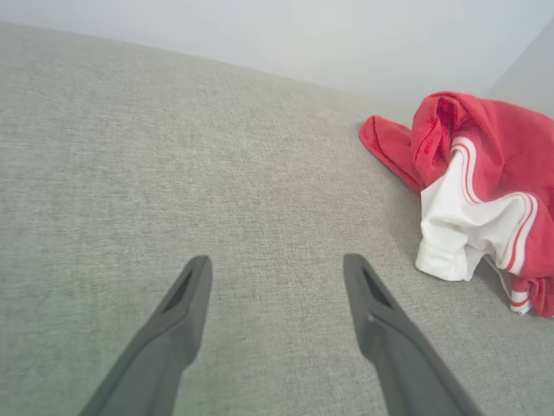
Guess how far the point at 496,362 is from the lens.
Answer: about 0.209 metres
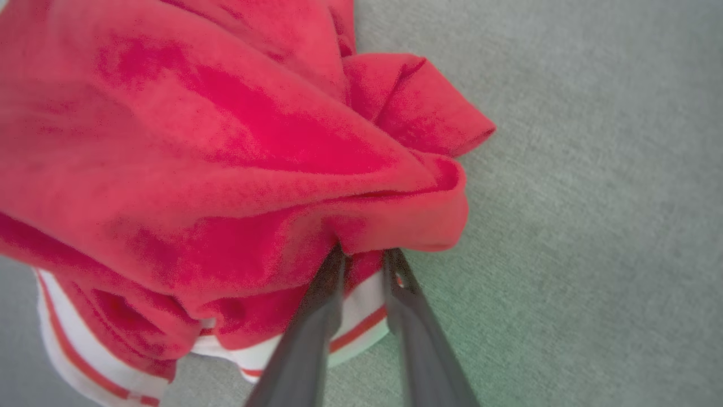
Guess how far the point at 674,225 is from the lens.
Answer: about 0.117 metres
